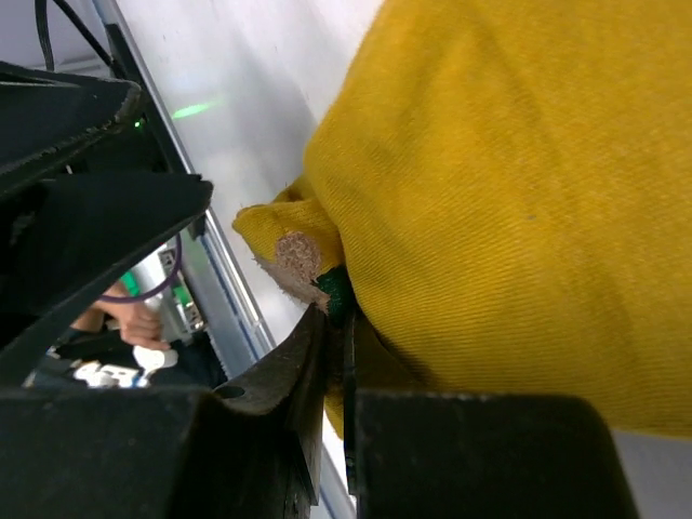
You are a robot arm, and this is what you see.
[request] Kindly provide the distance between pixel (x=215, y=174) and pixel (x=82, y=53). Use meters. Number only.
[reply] 0.478
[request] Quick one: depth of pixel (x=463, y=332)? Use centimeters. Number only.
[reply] 9.2
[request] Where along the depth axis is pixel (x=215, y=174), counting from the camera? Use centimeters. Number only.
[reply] 27.6
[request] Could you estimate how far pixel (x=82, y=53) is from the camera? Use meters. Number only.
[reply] 0.583
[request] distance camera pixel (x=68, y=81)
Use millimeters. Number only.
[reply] 108
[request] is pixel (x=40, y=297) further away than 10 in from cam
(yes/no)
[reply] no
